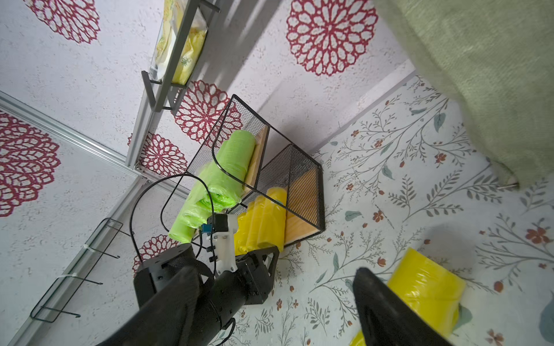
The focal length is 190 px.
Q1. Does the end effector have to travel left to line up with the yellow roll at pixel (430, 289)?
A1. No.

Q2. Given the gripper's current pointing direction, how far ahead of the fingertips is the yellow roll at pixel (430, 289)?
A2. ~4.8 centimeters.

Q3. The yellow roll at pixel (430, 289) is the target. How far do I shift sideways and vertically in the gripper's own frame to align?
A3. Right: 13.7 centimeters and down: 7.8 centimeters.

